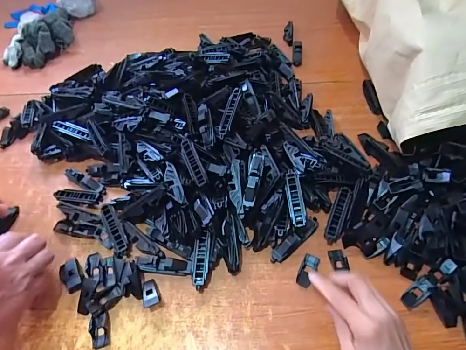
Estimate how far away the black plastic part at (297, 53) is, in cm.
66.8
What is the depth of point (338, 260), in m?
0.40
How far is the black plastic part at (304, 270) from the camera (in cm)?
39.5
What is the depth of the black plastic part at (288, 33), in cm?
70.9
